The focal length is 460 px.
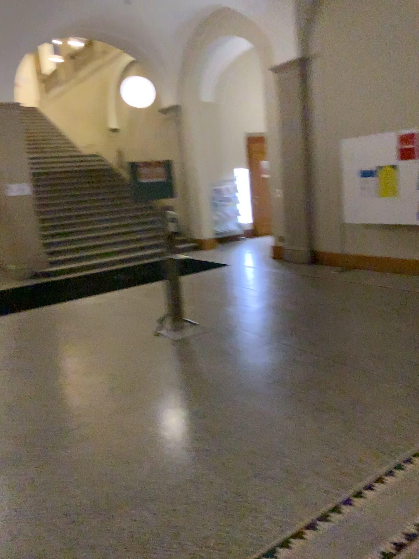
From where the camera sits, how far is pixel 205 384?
360cm

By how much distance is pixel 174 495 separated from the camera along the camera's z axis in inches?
91.6

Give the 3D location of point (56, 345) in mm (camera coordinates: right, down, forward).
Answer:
(-1587, 749, 4836)

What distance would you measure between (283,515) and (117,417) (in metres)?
1.44

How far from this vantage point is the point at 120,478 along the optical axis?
2.51 m

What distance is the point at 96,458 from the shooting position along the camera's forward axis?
107 inches

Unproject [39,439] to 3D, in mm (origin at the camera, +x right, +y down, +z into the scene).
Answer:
(-1101, 1077, 3010)

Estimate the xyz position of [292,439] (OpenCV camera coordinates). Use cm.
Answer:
(50, 98, 274)

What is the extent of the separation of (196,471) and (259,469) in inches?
13.5

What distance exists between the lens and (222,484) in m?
2.38

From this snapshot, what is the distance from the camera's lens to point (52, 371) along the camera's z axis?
4.13m

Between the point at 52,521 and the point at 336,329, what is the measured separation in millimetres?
3102

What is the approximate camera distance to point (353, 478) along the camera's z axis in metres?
2.35

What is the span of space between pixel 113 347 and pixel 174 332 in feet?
2.13

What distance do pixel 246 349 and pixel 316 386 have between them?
3.19 feet

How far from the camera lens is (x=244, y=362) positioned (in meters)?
3.94

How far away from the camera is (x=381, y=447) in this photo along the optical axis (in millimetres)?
2588
